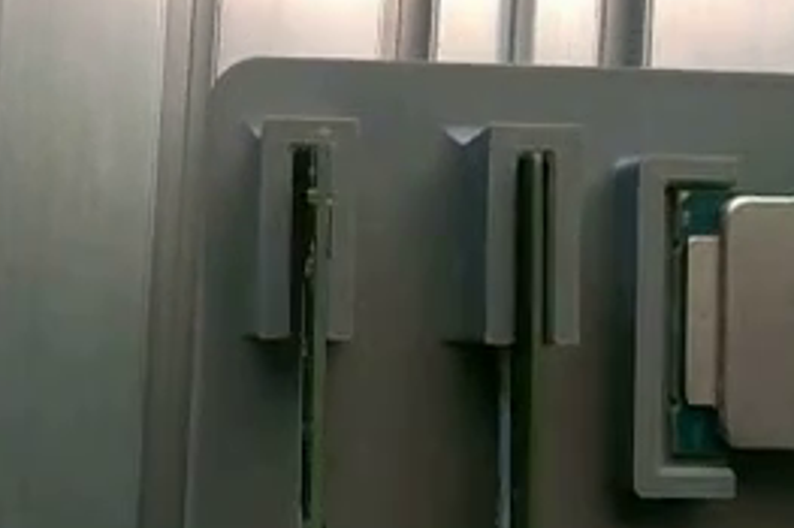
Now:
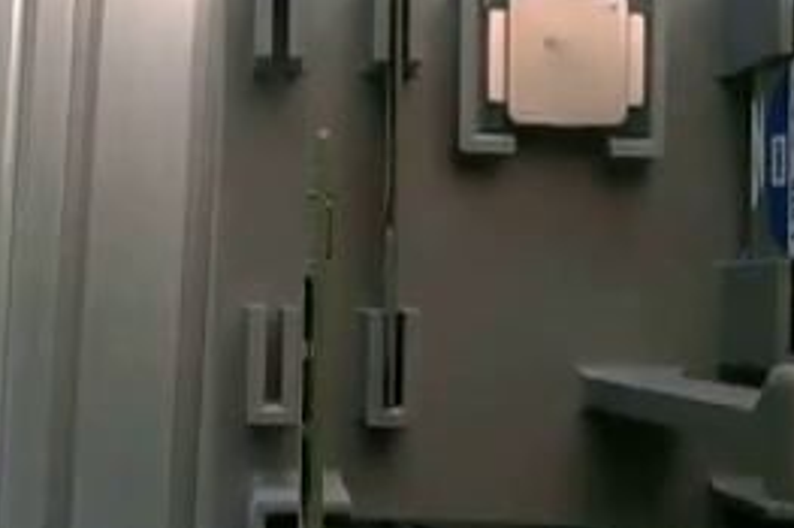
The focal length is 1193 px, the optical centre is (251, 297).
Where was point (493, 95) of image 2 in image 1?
[695, 392]
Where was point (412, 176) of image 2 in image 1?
[539, 525]
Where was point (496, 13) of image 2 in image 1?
[701, 242]
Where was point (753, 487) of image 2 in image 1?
out of view
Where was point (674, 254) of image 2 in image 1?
out of view
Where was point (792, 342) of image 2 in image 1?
out of view
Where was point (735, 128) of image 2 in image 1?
out of view
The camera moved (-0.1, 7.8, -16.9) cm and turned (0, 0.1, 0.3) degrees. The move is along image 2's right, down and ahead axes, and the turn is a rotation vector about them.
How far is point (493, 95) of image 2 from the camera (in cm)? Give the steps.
Match in image 1: (695, 392)
Lens distortion: small
With the camera's turn undone = (695, 392) rotated by (0, -0.1, -0.3) degrees = (693, 390)
Shift in y = 390 - 95 = 295 px
Pixels from centre = 390 - 297 = 93 px
Depth = (focal length * move down - pixels from centre * move ahead) / shift = (1193 * 7.8 - 93 * (-16.9)) / 295 = (9305.4 - (-1571.7)) / 295 = 10877.1 / 295 = 36.9 cm
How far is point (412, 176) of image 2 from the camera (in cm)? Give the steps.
Match in image 1: (539, 525)
Lens distortion: small
With the camera's turn undone = (539, 525) rotated by (0, -0.1, -0.3) degrees = (538, 523)
Shift in y = 523 - 176 = 347 px
Pixels from centre = 523 - 297 = 226 px
Depth = (focal length * move down - pixels from centre * move ahead) / shift = (1193 * 7.8 - 226 * (-16.9)) / 347 = (9305.4 - (-3819.4)) / 347 = 13124.8 / 347 = 37.8 cm
